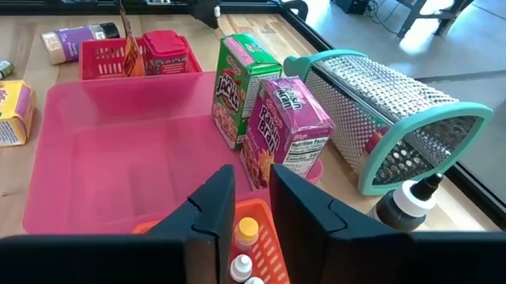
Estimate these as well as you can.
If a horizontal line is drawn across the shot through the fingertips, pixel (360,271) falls below it.
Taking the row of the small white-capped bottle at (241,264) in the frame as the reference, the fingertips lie above it.
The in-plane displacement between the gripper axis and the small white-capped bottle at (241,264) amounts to 0.3 cm to the left and 11.8 cm down.
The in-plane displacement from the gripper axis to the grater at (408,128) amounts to 15.5 cm to the right and 3.3 cm down.
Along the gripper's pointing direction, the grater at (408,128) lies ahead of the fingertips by 14.8 cm.
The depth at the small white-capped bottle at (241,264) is 21.6 cm.
